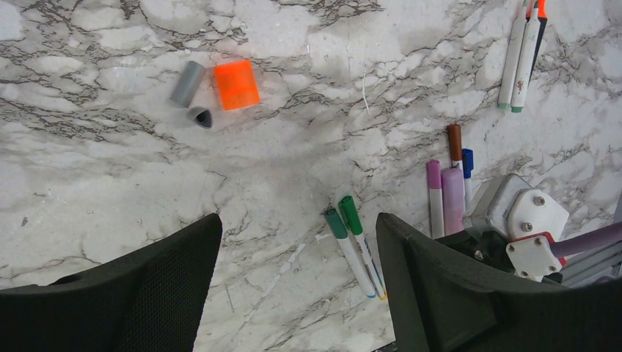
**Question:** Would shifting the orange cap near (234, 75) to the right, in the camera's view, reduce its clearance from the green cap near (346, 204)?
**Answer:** yes

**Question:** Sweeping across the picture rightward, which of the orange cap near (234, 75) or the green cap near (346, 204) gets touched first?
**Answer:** the orange cap

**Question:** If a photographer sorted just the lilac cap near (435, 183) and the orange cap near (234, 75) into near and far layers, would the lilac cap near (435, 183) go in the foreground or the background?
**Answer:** the background

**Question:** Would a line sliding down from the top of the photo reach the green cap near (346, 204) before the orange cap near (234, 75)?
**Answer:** no

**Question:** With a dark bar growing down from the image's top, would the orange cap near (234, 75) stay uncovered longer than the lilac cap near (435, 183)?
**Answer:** no

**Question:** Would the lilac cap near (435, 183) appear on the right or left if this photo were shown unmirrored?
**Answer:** right

